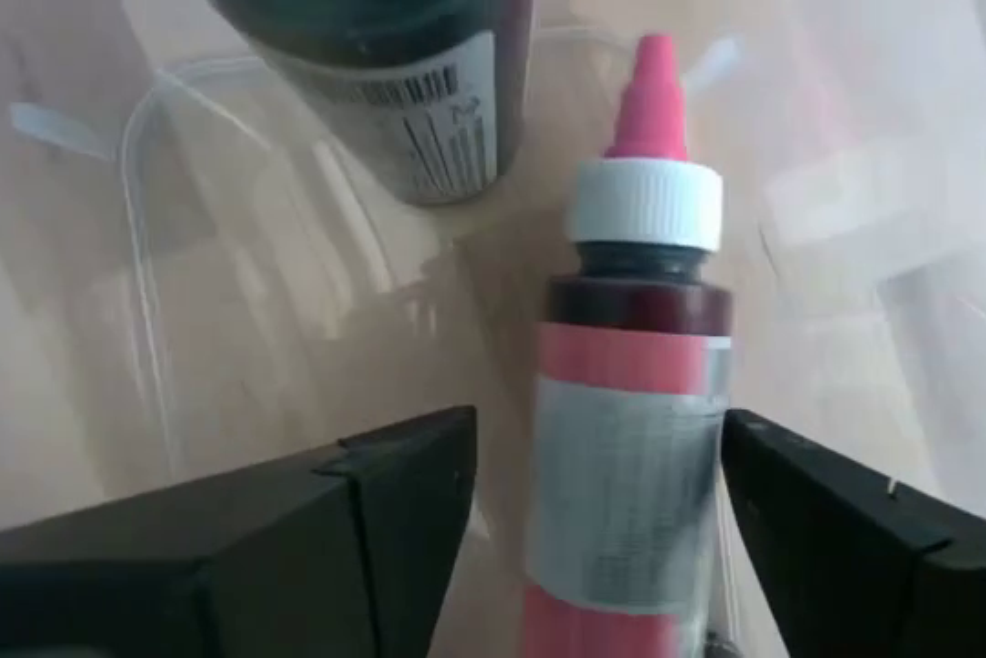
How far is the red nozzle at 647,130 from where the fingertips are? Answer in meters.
Looks like 0.052 meters.
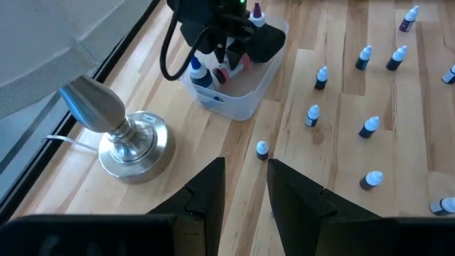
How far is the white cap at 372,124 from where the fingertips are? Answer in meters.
Looks like 0.318 meters.
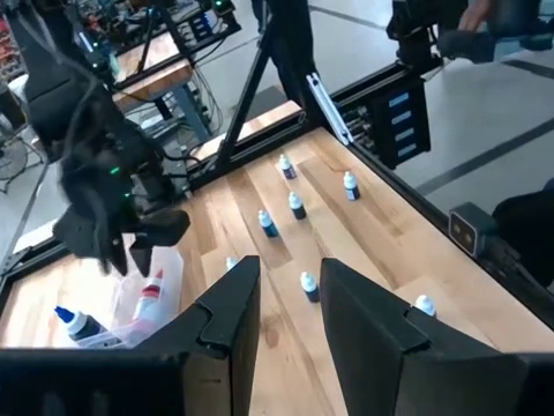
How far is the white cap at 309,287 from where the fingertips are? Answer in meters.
Looks like 0.363 meters.
